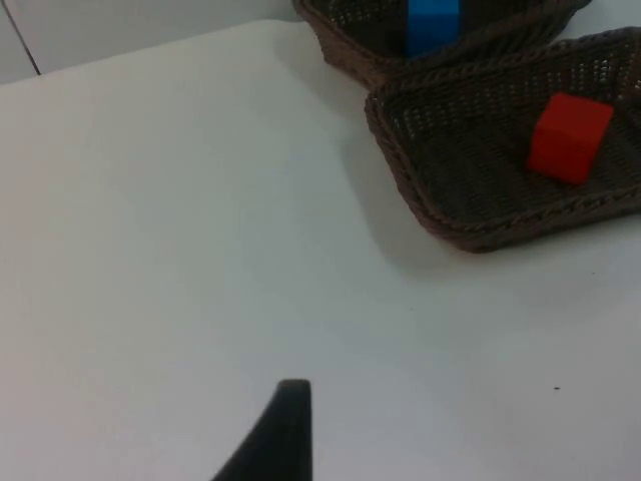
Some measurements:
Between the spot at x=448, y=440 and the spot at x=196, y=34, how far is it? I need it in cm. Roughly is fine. 55 centimetres
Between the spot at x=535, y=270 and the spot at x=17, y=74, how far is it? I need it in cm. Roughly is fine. 59 centimetres
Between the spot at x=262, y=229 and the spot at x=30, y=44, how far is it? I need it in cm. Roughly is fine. 36 centimetres
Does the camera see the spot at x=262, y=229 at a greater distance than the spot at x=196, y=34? no
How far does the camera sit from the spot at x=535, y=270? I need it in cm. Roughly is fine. 49 centimetres
